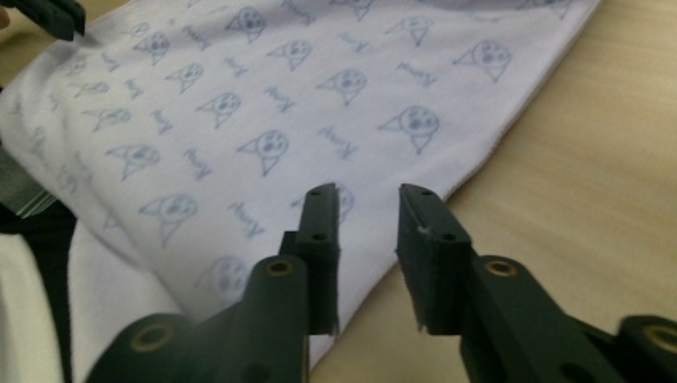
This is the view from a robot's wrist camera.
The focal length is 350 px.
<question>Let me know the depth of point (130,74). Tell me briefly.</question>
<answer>I'd estimate 271 mm.</answer>
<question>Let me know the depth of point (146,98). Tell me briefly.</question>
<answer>I'd estimate 247 mm.</answer>
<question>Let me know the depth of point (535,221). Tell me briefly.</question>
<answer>I'd estimate 147 mm.</answer>
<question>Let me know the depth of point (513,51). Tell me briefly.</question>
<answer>I'd estimate 193 mm.</answer>
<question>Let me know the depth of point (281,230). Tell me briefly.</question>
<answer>I'd estimate 170 mm.</answer>
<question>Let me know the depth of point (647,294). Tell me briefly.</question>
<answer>I'd estimate 124 mm.</answer>
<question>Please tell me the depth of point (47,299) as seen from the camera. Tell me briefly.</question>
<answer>Its depth is about 229 mm.</answer>
